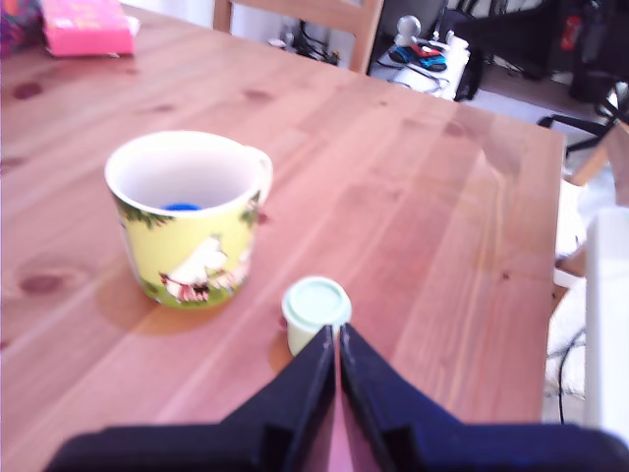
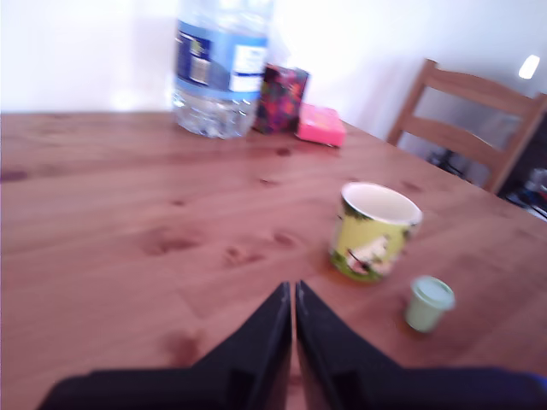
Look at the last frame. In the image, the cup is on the right.
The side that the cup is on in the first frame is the left.
